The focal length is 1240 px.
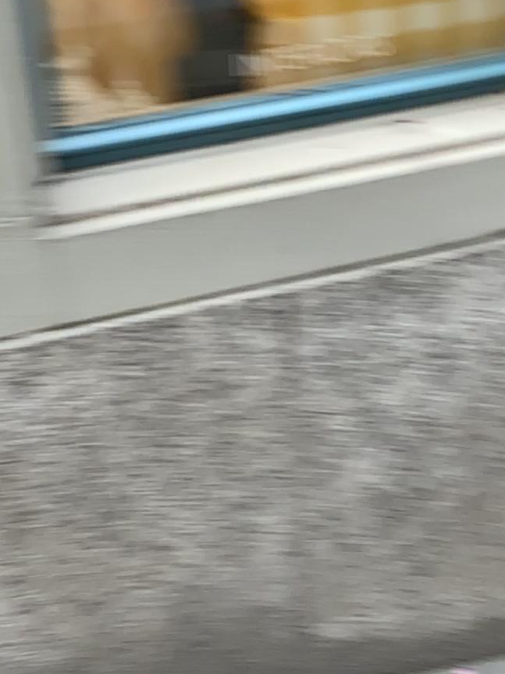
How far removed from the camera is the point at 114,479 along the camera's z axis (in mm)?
1835

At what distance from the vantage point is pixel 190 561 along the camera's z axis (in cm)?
194

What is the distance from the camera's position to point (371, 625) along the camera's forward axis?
2125 mm

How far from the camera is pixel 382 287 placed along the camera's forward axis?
1.86 metres

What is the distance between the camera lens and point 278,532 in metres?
1.98

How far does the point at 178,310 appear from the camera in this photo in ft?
5.78

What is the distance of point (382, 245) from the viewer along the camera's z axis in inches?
72.3

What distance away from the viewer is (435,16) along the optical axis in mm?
1955

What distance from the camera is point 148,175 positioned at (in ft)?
5.71
